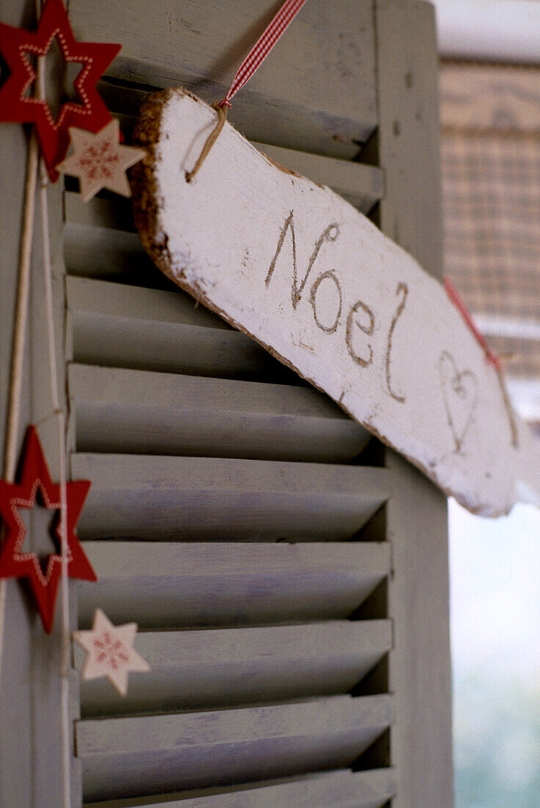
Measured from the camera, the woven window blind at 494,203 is 91.8 cm away.
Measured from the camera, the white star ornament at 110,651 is 46.5 cm away.
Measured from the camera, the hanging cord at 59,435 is 48.0 cm away.
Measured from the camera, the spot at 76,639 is 45.8 cm away.
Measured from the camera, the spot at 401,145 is 61.7 cm away.
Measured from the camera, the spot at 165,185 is 47.9 cm away.
